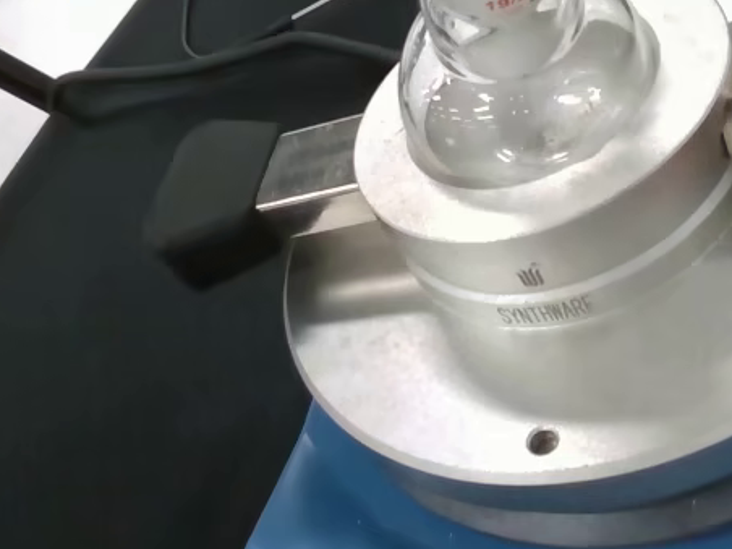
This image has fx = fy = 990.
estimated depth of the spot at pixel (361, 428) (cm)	20
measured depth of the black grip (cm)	23
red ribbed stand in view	no
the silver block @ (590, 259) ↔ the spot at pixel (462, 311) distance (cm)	3
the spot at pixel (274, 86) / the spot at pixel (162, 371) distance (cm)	16
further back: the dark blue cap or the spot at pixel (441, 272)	not visible
